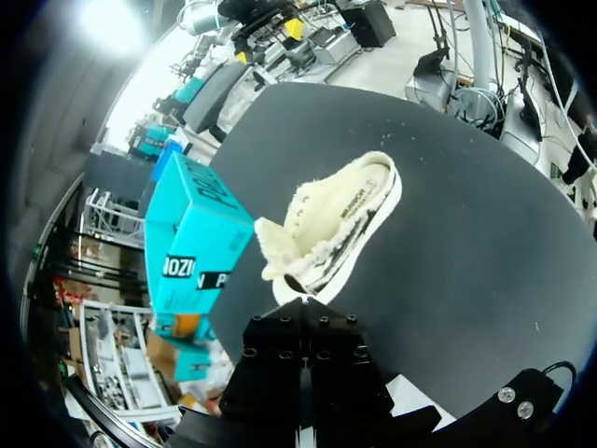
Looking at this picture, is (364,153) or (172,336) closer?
(364,153)

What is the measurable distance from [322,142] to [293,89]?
0.284 m

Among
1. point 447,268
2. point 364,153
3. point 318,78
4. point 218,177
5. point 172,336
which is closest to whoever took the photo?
point 447,268

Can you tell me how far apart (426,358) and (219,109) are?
1.401 metres

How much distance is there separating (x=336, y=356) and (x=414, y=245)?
21.5cm

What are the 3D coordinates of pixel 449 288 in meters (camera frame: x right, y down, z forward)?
(0.185, 0.076, 0.194)

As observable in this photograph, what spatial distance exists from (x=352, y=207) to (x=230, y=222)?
22.0 cm

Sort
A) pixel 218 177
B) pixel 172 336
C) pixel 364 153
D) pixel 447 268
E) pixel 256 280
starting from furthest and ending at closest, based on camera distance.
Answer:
pixel 172 336
pixel 218 177
pixel 256 280
pixel 364 153
pixel 447 268

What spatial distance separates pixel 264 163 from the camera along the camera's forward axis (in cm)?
44.5

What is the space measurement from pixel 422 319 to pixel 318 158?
1.056 feet

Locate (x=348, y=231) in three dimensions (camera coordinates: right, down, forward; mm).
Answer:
(44, 2, 193)

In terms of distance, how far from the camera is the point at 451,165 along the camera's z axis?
0.723 feet

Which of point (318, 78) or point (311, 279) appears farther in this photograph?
point (318, 78)

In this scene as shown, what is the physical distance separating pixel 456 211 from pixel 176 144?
152.6 cm

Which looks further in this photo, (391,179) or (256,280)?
(256,280)

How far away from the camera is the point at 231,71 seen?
1.064m

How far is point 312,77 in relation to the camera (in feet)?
4.960

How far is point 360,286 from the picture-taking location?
0.864 ft

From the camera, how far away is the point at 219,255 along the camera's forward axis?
0.371 m

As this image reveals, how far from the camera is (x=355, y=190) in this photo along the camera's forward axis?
269 millimetres

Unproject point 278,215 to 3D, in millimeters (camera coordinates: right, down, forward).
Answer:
(-50, -28, 379)

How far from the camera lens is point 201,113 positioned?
1.044 meters

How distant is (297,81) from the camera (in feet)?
5.316
